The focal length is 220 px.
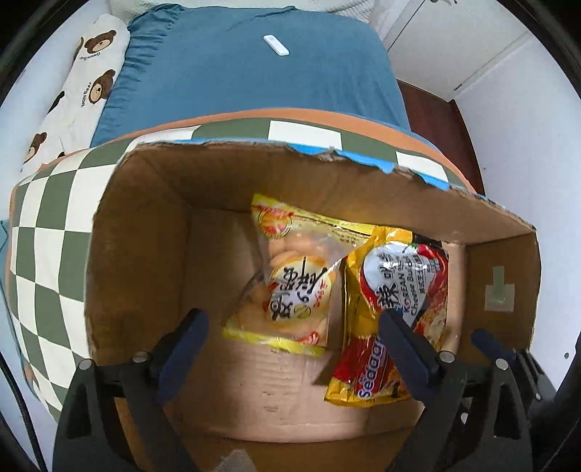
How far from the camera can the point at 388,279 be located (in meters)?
0.166

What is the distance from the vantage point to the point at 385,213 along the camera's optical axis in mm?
150

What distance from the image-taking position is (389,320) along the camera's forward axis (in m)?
0.096

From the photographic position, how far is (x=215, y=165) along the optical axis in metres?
0.108

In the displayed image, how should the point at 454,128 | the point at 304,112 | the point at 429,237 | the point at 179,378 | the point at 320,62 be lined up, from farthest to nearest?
the point at 454,128 > the point at 320,62 > the point at 304,112 > the point at 429,237 > the point at 179,378

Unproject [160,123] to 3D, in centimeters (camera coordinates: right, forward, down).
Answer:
(-40.3, 52.2, -37.3)

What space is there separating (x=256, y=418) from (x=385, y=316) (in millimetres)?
167

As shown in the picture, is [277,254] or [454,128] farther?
[454,128]

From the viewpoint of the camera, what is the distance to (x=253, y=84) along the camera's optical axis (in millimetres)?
577

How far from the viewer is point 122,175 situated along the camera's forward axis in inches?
3.49

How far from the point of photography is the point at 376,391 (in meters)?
0.150

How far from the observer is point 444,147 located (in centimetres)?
124.4

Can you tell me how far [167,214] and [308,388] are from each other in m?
0.190

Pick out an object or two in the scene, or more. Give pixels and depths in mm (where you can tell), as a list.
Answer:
- clear yellow snack bag (290, 279)
- cardboard box (152, 232): 129 mm

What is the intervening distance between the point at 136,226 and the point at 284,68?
0.775 m

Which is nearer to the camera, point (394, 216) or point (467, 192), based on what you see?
point (467, 192)

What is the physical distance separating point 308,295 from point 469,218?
0.453 ft

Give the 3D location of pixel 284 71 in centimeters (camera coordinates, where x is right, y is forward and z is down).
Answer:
(-2.7, 59.5, -59.5)
